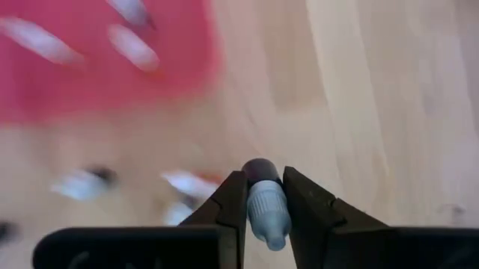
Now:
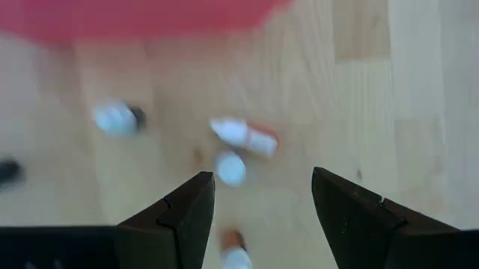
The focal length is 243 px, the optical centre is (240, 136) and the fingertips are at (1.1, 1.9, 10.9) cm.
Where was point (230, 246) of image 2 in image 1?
out of view
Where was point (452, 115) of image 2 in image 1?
[393, 151]
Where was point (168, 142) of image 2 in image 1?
[133, 195]
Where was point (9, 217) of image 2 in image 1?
out of view
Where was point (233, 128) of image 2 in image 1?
[184, 180]
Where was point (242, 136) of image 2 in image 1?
[192, 185]
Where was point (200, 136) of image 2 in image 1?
[159, 188]
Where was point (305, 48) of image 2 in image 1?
[246, 102]
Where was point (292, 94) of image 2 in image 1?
[238, 144]
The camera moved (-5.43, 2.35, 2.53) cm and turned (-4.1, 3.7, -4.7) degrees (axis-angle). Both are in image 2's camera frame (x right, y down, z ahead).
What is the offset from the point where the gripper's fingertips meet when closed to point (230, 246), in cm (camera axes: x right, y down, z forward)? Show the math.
In image 1: out of view, so can't triangulate
Estimated depth: about 17.8 cm
Right of the camera = (x - centre x) * depth / focal length = (230 - 240) * 17.8 / 243 = -0.7 cm
Down from the camera = (y - centre y) * depth / focal length = (246 - 136) * 17.8 / 243 = 8.1 cm
From the fingertips = (right, down, depth) - fingertips = (-0.7, 8.1, 17.8) - (1.1, 1.9, 10.9) = (-1.8, 6.2, 6.9) cm
Would closing now pinch that exact spot? no
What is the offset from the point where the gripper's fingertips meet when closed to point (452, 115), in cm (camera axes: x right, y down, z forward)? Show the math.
In image 1: (393, 151)
Lens distortion: small
Without the rotation = (393, 151) rotated by (4.1, -3.7, 4.7) degrees = (370, 145)
Shift in x = 370 - 452 = -82 px
Pixels from centre = 370 - 240 = 130 px
Depth = (focal length * move right - pixels from centre * move ahead) / shift = (243 * (-5.43) - 130 * 2.53) / (-82) = (-1319.49 - 328.9) / (-82) = -1648.39 / (-82) = 20.1 cm
Right of the camera: about 17.8 cm
Down from the camera: about -1.7 cm
From the fingertips = (right, down, depth) - fingertips = (17.8, -1.7, 20.1) - (1.1, 1.9, 10.9) = (16.7, -3.6, 9.2) cm
Would closing now pinch that exact spot? no
